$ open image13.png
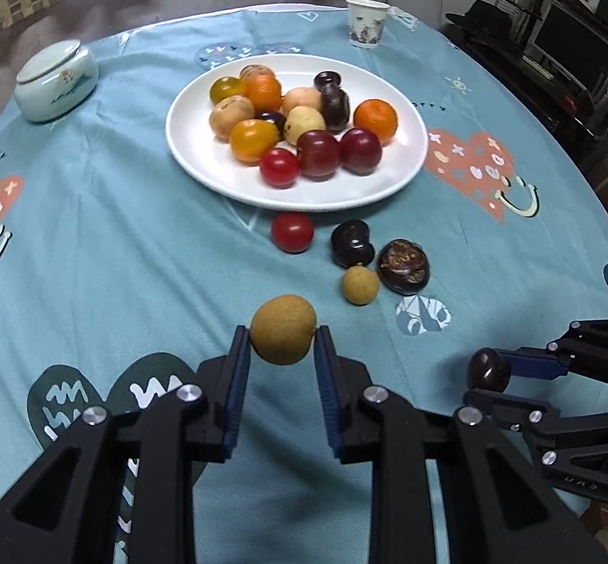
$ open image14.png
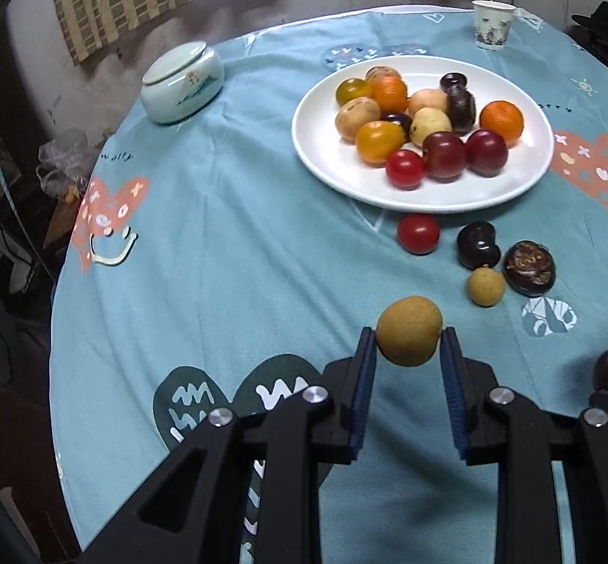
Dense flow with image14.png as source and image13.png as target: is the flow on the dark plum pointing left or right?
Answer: Left.
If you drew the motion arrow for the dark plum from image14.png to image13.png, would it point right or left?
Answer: Left.
